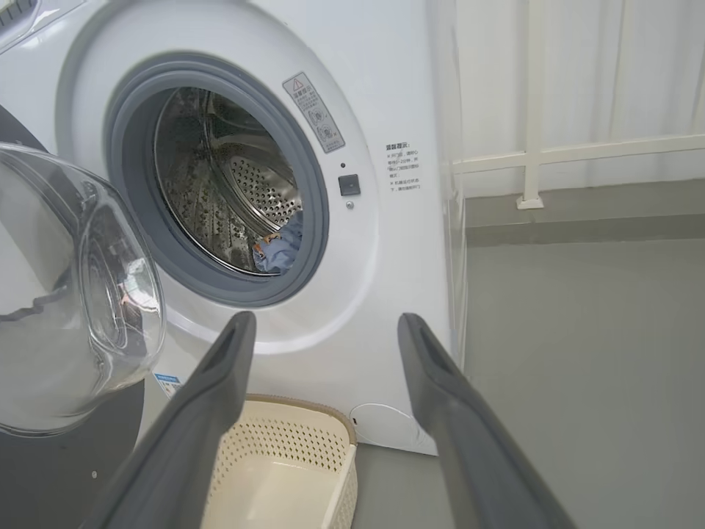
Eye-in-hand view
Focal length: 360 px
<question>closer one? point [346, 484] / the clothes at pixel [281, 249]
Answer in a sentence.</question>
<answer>Comparing point [346, 484] and the clothes at pixel [281, 249], the smaller distance from the camera belongs to point [346, 484].</answer>
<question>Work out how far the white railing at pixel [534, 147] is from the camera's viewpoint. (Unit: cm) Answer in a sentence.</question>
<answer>Seen from the camera, the white railing at pixel [534, 147] lies at a depth of 118.0 centimetres.</answer>
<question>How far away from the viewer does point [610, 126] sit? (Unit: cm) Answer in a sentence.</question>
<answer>Relative to the camera, point [610, 126] sits at a depth of 111.7 centimetres.</answer>
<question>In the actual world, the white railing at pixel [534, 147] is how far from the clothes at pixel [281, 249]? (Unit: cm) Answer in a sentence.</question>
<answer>In the real scene, the white railing at pixel [534, 147] and the clothes at pixel [281, 249] are separated by 95.3 centimetres, point to point.</answer>
